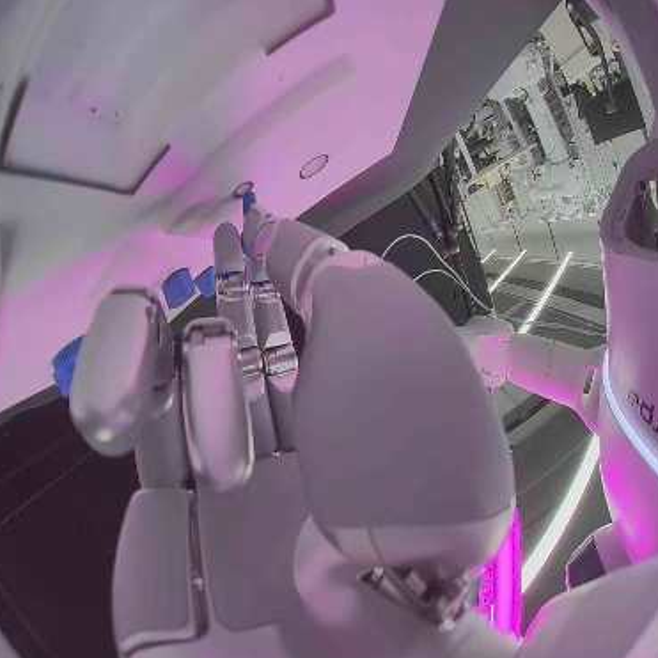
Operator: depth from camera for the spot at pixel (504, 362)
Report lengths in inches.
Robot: 16.3 in.
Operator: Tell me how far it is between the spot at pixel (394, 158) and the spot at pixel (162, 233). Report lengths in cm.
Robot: 25.6 cm.
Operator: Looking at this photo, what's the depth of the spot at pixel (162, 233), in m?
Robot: 0.104 m.
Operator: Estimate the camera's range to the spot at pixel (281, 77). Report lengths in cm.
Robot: 6.4 cm.
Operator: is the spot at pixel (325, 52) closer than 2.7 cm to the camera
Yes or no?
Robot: No.
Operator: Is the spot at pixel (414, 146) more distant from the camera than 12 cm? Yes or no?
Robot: Yes.
